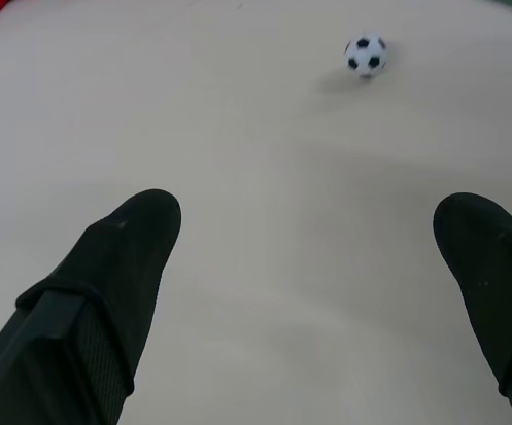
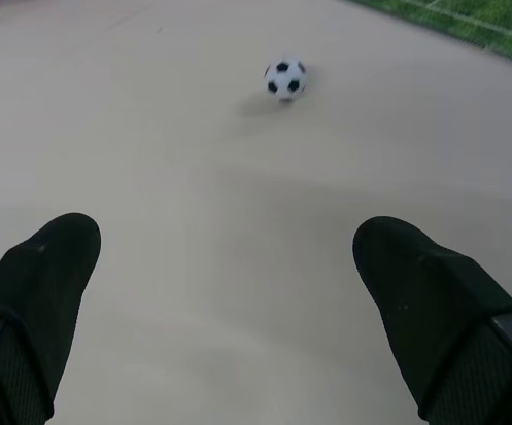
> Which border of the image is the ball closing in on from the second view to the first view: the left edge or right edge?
right edge
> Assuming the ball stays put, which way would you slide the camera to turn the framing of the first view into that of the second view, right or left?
right
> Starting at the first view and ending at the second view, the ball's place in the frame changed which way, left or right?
left
